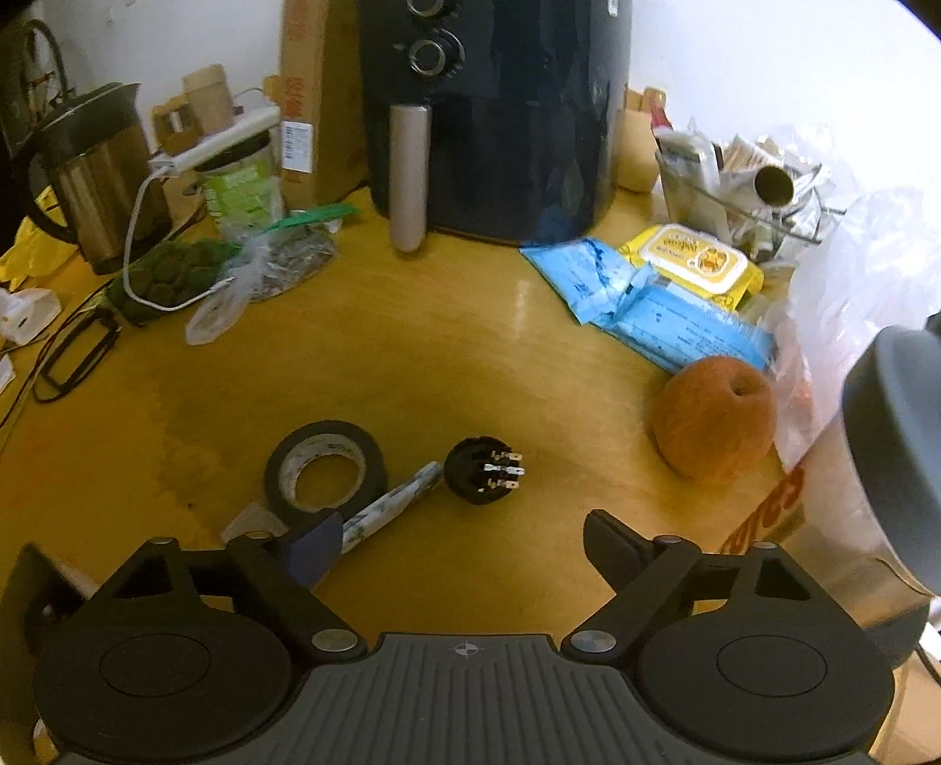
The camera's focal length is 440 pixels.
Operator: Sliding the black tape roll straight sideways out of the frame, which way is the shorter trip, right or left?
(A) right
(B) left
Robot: (B)
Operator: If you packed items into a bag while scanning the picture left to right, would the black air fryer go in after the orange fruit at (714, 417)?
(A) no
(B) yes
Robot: (A)
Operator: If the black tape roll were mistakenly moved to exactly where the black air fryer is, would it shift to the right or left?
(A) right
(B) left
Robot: (A)
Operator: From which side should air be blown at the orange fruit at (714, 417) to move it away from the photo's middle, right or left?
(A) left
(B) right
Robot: (A)
